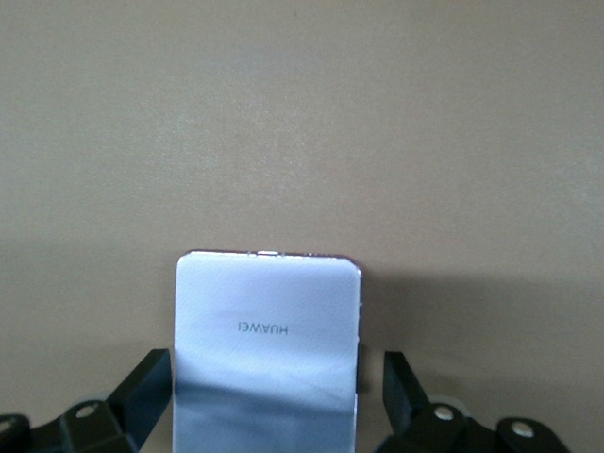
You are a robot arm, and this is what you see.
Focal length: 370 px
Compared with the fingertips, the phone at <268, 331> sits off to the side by 0.3 cm left.
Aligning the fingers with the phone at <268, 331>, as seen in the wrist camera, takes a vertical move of 2.1 cm up.
